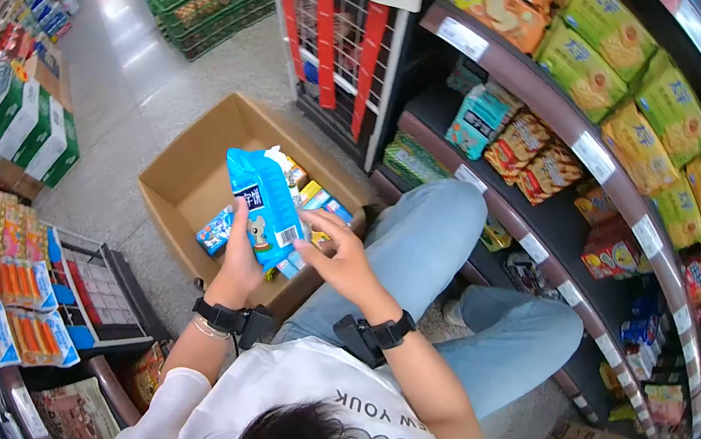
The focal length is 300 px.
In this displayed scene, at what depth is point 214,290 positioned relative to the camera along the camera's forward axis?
356 millimetres

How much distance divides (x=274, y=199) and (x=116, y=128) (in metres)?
1.375

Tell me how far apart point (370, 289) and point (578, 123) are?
1.265 ft

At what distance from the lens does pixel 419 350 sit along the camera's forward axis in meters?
0.336

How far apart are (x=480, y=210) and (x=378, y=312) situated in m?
0.298

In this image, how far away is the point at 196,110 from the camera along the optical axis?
3.714 feet

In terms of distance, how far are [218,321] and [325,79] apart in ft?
2.087

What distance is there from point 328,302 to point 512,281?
2.075ft

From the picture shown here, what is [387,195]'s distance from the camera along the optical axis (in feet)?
3.236

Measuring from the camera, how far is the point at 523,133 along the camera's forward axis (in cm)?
52.3

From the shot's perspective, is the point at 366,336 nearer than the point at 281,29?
Yes

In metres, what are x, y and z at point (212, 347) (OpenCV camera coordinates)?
(-0.178, 0.175, 0.336)

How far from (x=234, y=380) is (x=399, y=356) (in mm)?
205

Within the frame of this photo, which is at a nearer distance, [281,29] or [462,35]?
[462,35]

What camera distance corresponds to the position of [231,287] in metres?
0.358

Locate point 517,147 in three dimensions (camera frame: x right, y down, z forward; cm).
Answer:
(34.8, -13.9, 52.7)

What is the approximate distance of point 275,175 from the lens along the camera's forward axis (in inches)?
14.55

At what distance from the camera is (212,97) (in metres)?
1.151

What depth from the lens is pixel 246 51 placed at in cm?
119.7

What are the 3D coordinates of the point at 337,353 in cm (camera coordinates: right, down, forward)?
(-1.5, 17.6, 35.9)
